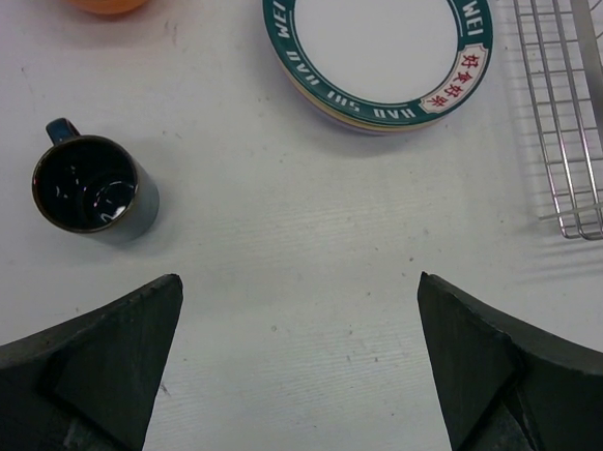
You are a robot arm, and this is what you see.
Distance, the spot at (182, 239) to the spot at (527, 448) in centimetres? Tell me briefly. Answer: Roughly 30.1 centimeters in a straight line.
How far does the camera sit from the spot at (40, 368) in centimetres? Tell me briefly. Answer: 7.7 centimeters, roughly.
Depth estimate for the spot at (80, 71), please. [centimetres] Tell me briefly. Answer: It's roughly 34.8 centimeters from the lens.
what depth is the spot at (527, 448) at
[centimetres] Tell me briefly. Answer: About 7.0 centimeters from the camera.
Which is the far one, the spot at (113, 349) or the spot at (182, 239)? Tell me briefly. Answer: The spot at (182, 239) is the more distant one.
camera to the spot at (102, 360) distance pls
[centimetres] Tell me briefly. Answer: 9.7 centimeters, roughly.
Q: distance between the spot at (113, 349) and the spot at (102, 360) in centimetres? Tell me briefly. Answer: Roughly 0.5 centimeters.
